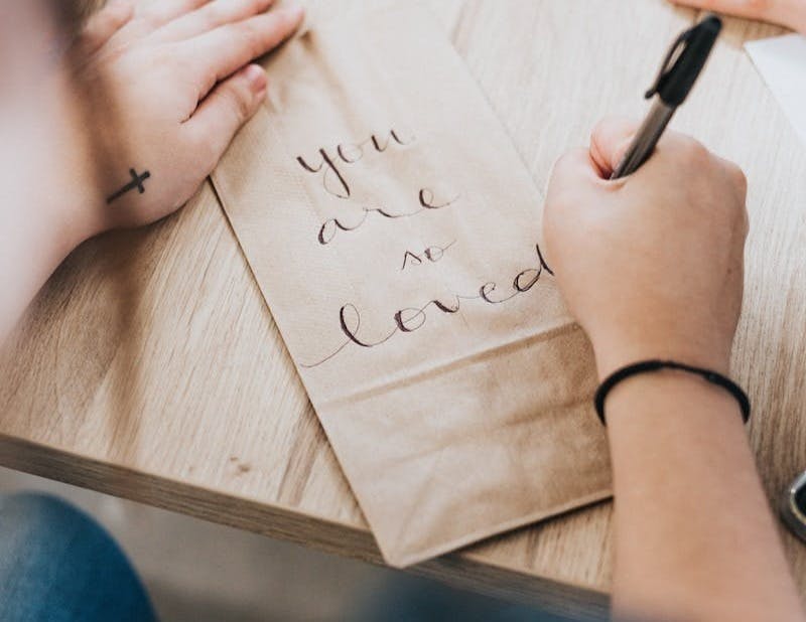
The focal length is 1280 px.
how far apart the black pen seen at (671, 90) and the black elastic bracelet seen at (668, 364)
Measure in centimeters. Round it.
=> About 11 centimeters apart.
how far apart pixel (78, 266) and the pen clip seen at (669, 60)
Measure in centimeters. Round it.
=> About 29 centimeters apart.
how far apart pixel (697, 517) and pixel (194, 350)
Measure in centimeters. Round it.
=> About 24 centimeters apart.
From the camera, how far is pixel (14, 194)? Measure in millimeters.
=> I'd say 604 millimeters.
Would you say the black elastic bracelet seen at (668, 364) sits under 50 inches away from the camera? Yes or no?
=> Yes
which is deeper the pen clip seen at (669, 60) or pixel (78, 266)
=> pixel (78, 266)
